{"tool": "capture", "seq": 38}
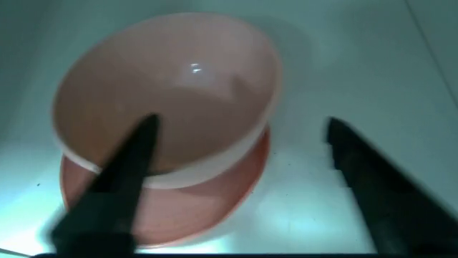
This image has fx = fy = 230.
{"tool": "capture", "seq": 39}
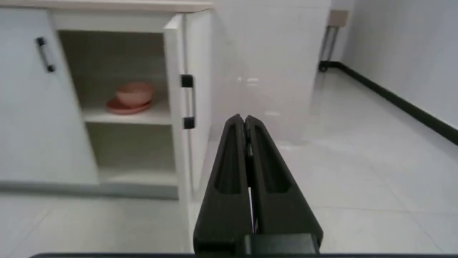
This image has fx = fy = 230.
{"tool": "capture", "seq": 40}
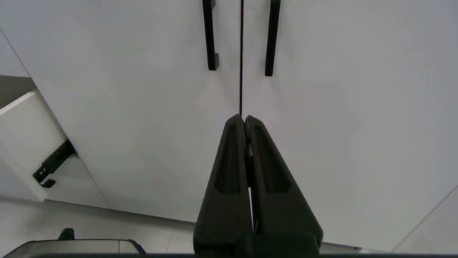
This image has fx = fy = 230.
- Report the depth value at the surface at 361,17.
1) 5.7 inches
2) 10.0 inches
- 2)
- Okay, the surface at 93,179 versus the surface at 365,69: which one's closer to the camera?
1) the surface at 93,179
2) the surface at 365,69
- 2)
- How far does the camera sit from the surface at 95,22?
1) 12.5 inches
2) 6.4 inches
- 1)
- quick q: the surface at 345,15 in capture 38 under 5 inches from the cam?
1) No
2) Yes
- 1)
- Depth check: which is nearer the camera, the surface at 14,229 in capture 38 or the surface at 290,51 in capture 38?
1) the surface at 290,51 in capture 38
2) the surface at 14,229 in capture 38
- 2)
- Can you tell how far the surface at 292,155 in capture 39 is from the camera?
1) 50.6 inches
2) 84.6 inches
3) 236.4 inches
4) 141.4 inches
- 1)
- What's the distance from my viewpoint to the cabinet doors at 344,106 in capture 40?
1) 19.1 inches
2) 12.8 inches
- 2)
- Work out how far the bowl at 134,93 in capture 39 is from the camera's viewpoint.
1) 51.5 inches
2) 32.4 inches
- 2)
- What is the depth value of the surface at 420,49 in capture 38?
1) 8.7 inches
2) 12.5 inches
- 1)
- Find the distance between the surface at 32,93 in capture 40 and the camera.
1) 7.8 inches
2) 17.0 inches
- 2)
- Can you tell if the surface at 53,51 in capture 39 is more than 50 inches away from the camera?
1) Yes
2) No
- 2)
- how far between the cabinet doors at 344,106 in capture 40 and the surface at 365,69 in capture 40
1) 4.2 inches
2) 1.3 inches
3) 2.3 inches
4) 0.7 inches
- 3)
